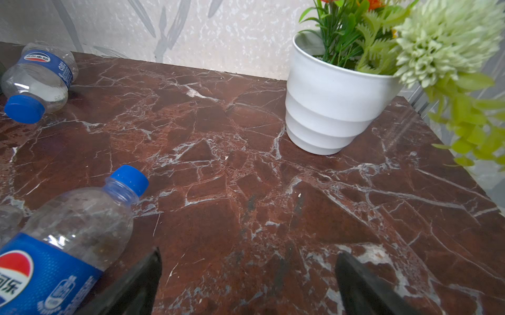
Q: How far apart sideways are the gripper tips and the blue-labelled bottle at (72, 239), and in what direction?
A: left 11.1 centimetres
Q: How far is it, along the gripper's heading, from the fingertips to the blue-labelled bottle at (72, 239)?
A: ~2.1 centimetres
